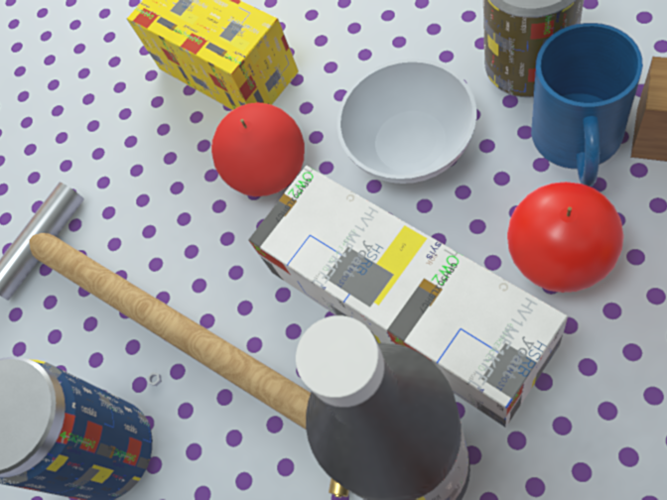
The mug seen at (584,77) is how far from the camera?
Answer: 61.4cm.
So how far away from us is the jar seen at (48,432) in this picture?
Answer: 45.5cm.
does pixel (218,201) sit closer to the lens than pixel (377,350) does
Yes or no?
Answer: No.
Which one is less deep in the scene, pixel (342,116) or pixel (92,487)?
Answer: Pixel (92,487).
So how far away from us is pixel (109,19) in this picture?
Answer: 77.6cm.
Give the 3D distance separating pixel (218,201) and pixel (326,219).
Answer: 14.3cm.
